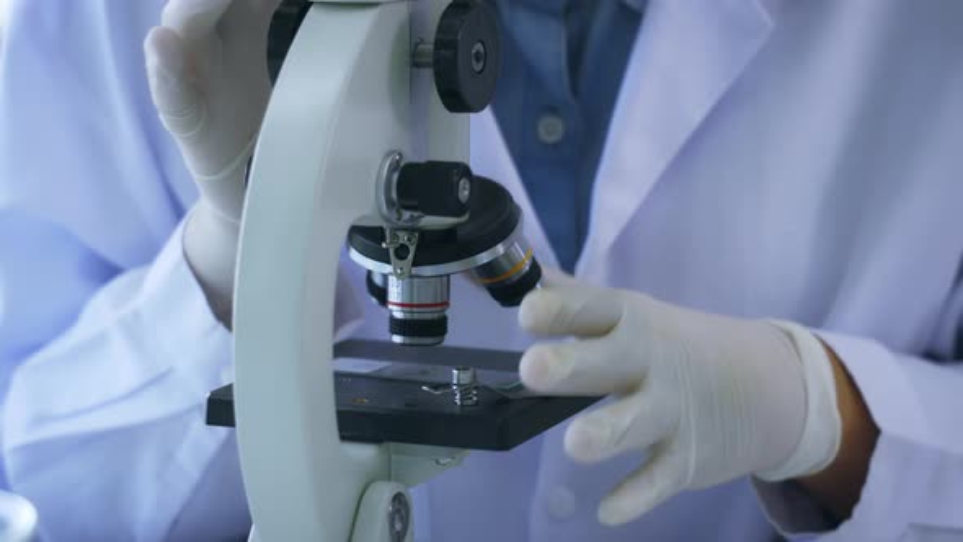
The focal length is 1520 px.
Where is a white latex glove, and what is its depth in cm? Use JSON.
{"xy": [683, 390], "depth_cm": 70.6}
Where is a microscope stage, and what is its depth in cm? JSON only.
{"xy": [430, 397], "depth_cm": 66.1}
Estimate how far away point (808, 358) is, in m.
0.782
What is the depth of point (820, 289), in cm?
87.8
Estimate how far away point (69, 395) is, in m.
0.873
